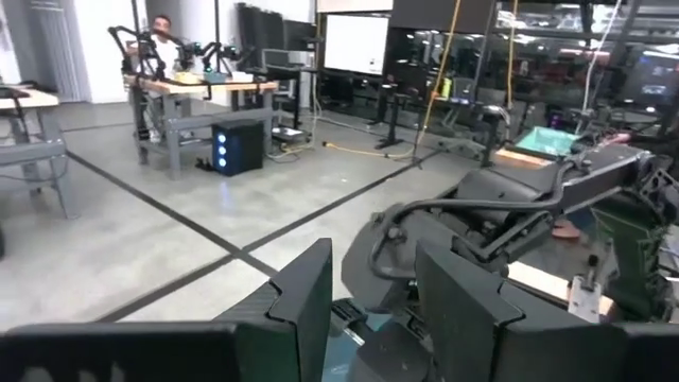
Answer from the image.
The person near (159,38): less than 100 cm from camera?
(1) Yes (2) No
2
How far from the camera would you say pixel (401,132) is?
(1) 361 cm (2) 715 cm (3) 508 cm (4) 1007 cm
3
whats closer to the camera pixel (284,278) or pixel (386,306)
(1) pixel (386,306) (2) pixel (284,278)
2
